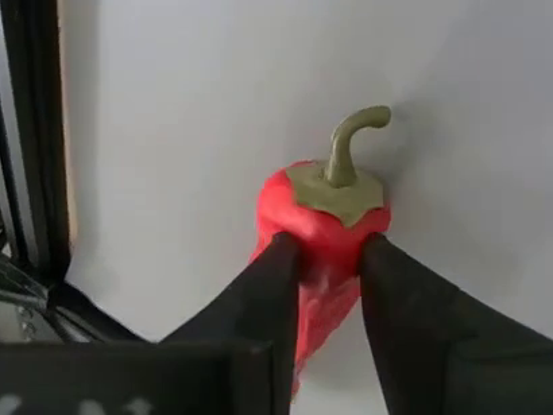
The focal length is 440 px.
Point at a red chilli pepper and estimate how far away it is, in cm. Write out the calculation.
Pixel: (323, 204)
Opposite edges: (257, 214), (357, 256)
Size in the image = √((357 − 257)² + (256 − 214)²) = 108 px
Actual size ≈ 2.5 cm
Distance from the camera = focal length × actual size / size in the image = 440 × 2.5 / 108 = 10.2 cm
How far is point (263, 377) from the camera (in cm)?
6.0
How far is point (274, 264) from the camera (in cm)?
8.6
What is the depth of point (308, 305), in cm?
10.2
